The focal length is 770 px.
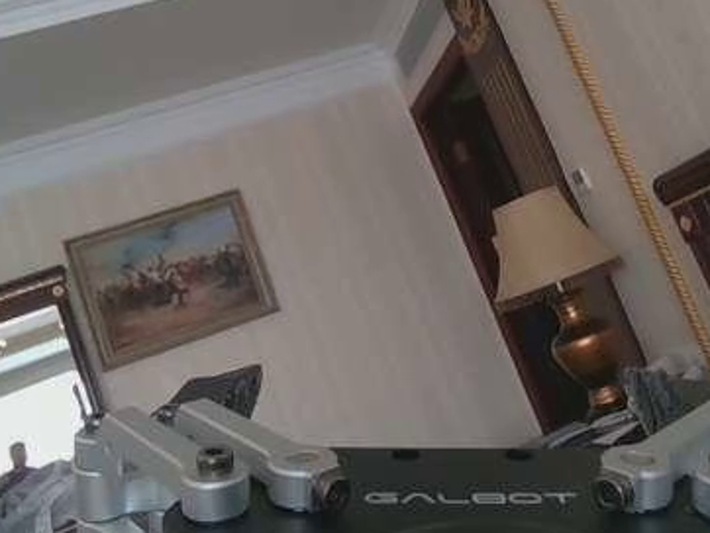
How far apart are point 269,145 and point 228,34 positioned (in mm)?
669

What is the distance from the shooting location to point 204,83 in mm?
3675

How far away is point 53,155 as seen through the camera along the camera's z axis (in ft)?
11.899

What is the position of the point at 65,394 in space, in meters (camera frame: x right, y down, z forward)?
(-1.230, 0.542, 3.411)

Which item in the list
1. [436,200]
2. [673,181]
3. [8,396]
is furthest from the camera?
[436,200]

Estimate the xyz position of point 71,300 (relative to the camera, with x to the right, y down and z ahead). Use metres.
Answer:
(-1.249, 0.145, 3.500)

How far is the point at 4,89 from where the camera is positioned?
9.997 ft

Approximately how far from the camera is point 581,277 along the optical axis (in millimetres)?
2360

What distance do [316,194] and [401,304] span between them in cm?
67.8

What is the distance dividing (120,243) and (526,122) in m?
1.935

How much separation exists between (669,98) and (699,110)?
107 mm

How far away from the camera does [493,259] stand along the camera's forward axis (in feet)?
12.254

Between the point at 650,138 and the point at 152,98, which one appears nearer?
the point at 650,138

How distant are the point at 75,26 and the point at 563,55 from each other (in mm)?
1736

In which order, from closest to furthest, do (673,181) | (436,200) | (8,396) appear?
(673,181) < (8,396) < (436,200)

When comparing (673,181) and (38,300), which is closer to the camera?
(673,181)

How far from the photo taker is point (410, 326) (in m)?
3.742

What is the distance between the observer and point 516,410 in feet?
12.269

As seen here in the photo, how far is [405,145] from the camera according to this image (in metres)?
3.907

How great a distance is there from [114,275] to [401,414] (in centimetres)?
145.9

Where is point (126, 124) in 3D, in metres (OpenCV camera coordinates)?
(-1.087, -0.684, 3.696)

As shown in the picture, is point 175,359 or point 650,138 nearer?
point 650,138

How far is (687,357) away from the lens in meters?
2.227
